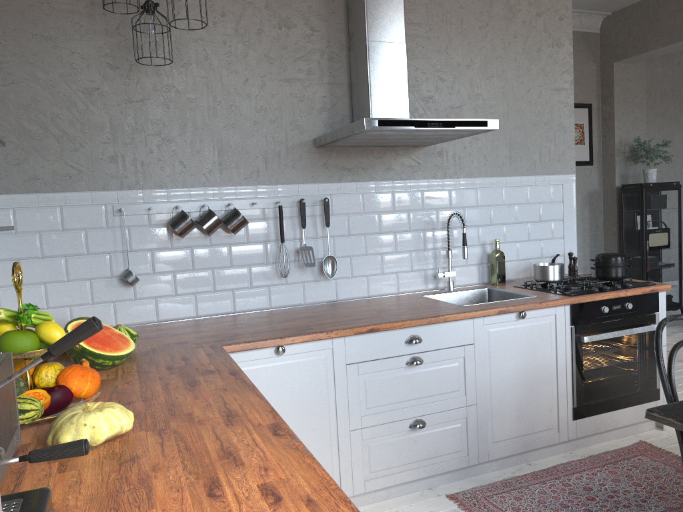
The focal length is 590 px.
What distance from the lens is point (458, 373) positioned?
2.83 metres

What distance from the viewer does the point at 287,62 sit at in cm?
318

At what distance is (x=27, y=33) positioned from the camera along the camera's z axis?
2.70m

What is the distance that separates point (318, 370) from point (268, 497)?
1471 mm

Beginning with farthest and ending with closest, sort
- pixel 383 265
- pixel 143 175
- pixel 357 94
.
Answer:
pixel 383 265
pixel 357 94
pixel 143 175

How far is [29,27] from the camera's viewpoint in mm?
2701

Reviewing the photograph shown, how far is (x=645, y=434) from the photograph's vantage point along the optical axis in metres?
3.37

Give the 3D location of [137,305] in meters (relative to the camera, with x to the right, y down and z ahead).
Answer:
(-1.13, 0.24, 2.91)

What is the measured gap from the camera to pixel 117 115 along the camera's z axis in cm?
287

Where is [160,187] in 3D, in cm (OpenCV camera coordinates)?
(-103, -35, 296)

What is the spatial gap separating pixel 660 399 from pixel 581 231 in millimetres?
3448

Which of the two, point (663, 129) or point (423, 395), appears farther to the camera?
point (663, 129)

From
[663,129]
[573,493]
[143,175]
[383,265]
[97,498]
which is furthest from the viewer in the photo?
[663,129]

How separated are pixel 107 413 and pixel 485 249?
270cm

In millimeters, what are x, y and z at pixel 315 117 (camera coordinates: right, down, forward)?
(-286, -766, 3253)

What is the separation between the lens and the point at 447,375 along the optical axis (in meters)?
2.81

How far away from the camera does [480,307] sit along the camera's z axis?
2.89 m

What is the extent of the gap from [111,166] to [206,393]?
1607 mm

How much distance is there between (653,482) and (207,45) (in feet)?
10.0

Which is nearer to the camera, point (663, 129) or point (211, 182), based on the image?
point (211, 182)

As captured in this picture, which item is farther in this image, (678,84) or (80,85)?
(678,84)

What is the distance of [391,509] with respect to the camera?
2.69 metres

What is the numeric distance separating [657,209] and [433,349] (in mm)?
4422
